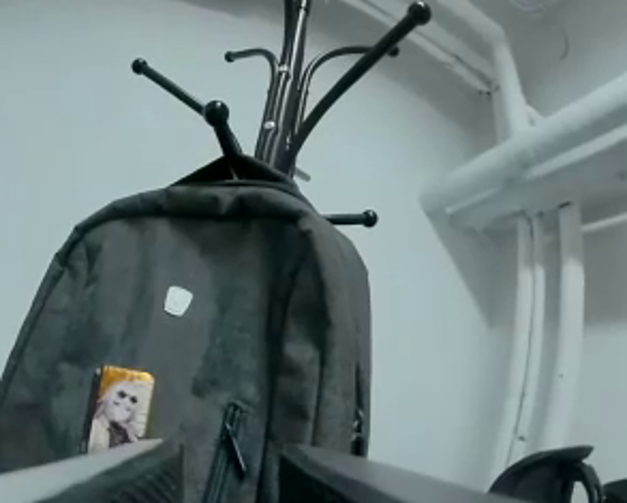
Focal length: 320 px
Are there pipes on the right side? Yes, there are white pipes on the right side.
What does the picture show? A dark backpack hangs on a black coat rack against a pale wall, with white pipes to the right and dark gripper fingers at the bottom edge.
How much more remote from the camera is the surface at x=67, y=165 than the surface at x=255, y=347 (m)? 0.671
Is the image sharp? No, the image is somewhat soft and blurry.
